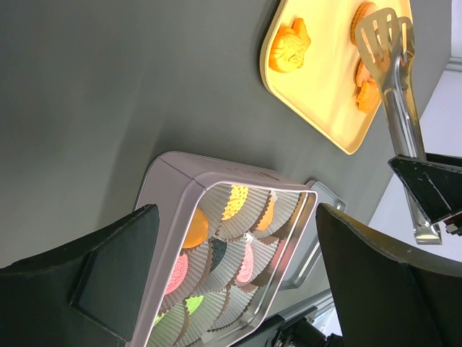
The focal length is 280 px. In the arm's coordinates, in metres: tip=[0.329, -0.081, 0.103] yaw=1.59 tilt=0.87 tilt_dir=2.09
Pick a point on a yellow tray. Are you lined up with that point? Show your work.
Yellow tray: at (320, 90)
Where the gripper would land, going straight down: (166, 170)
Gap right in the picture ≈ 0.225 m
Gap up in the picture ≈ 0.015 m
Picture right, in the arm's axes = (cos(yaw), sin(yaw)) = (cos(1.59), sin(1.59)) = (-0.019, 1.000)
Picture up, in the arm's axes = (-sin(yaw), cos(yaw)) = (-1.000, -0.019)
Move = gap right * picture right + gap up * picture up = 0.225 * (-0.019, 1.000) + 0.015 * (-1.000, -0.019) = (-0.019, 0.225) m
Target = tip + move = (0.329, -0.081) + (-0.019, 0.225) = (0.310, 0.144) m
Length of the move = sqrt((-0.019)^2 + 0.225^2) = 0.226 m
Lined up (within 0.02 m)? 0.226 >= 0.02, so no
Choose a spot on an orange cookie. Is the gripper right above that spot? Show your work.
Orange cookie: at (363, 12)
Where the gripper would land, going straight down: (166, 170)
Gap right in the picture ≈ 0.283 m
Gap up in the picture ≈ 0.096 m
Picture right, in the arm's axes = (cos(yaw), sin(yaw)) = (cos(1.59), sin(1.59)) = (-0.019, 1.000)
Picture up, in the arm's axes = (-sin(yaw), cos(yaw)) = (-1.000, -0.019)
Move = gap right * picture right + gap up * picture up = 0.283 * (-0.019, 1.000) + 0.096 * (-1.000, -0.019) = (-0.101, 0.281) m
Target = tip + move = (0.329, -0.081) + (-0.101, 0.281) = (0.228, 0.200) m
Length of the move = sqrt((-0.101)^2 + 0.281^2) = 0.299 m
Lined up (within 0.02 m)? 0.299 >= 0.02, so no
